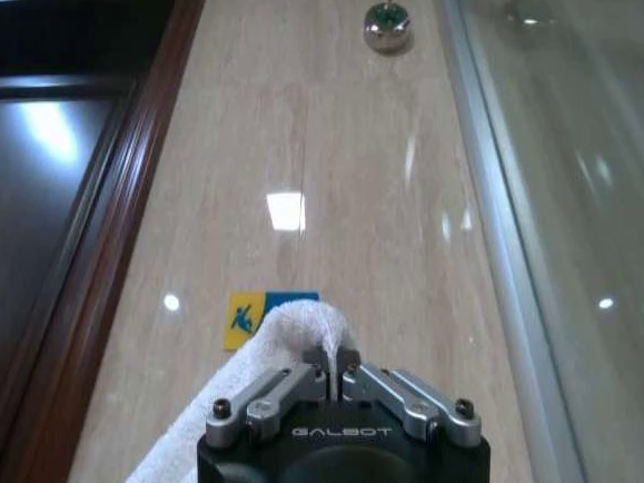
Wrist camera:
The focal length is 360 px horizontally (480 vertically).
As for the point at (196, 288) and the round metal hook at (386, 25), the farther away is the round metal hook at (386, 25).
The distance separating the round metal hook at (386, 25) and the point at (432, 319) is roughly 36 centimeters.
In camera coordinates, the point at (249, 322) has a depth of 38 centimeters.
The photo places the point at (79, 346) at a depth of 37 centimeters.
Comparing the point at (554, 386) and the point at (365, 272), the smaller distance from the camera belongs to the point at (554, 386).
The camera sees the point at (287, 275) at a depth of 40 centimeters.
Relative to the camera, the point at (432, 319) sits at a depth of 37 centimeters.
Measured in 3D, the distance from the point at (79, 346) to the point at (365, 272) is 31 centimeters.
